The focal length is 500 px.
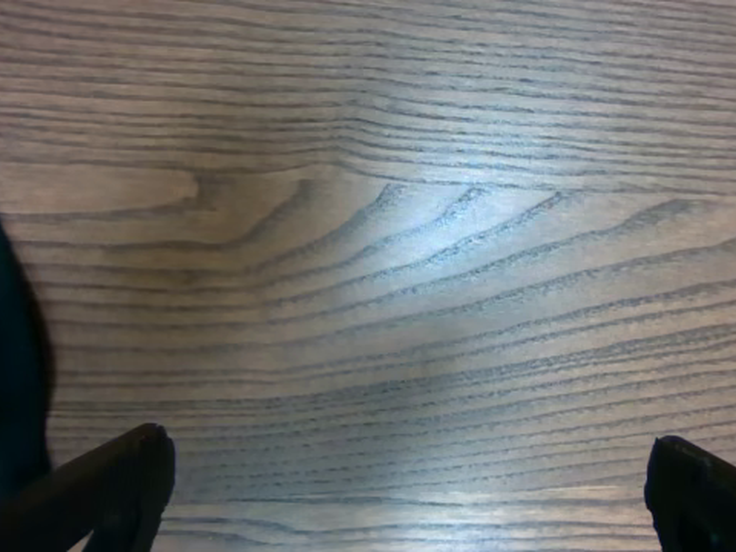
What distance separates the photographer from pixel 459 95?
17.9cm

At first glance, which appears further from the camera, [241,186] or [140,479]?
[241,186]

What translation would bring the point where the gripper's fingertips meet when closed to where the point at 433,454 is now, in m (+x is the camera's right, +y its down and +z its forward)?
(0.018, 0.036, 0.098)

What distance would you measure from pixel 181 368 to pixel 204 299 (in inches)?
1.05

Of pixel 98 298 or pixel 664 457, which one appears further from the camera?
pixel 98 298

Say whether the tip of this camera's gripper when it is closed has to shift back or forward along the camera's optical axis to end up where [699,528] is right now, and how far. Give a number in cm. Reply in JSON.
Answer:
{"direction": "back", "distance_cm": 2.0}

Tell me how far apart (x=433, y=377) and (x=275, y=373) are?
0.194 ft

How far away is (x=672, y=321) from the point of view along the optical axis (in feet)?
0.62

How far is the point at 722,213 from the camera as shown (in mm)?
186

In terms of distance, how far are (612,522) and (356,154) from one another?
0.598 ft

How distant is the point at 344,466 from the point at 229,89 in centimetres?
14.4

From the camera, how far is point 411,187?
18.2 cm

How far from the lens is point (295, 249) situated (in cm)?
18.4

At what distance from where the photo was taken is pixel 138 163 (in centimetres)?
18.0

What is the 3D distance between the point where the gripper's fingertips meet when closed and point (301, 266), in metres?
0.10

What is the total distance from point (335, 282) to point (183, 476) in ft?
0.30

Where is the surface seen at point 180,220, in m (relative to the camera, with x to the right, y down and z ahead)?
(-0.065, -0.020, 0.182)

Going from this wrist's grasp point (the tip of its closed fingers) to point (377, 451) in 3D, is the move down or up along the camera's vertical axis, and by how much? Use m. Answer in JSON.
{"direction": "down", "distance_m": 0.034}

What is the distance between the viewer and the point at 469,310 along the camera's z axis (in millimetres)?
188

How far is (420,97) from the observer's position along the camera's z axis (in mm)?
179

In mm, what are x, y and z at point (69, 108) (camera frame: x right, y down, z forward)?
(-100, -57, 177)

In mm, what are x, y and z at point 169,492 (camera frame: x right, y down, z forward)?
(-38, 42, 100)

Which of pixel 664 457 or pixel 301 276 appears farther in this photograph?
pixel 301 276

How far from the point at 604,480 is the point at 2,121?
0.849 feet

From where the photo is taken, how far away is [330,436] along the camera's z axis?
191mm
